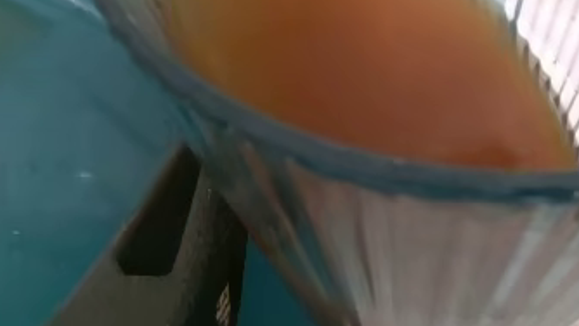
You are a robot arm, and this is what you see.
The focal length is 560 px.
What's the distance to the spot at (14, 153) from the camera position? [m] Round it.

around 0.23 m

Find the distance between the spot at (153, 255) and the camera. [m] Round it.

around 0.09 m

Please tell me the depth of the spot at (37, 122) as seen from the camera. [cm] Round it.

around 24 cm

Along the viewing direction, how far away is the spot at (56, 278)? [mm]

around 225 mm

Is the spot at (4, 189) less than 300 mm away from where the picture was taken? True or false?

true

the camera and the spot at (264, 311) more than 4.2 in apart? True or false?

true

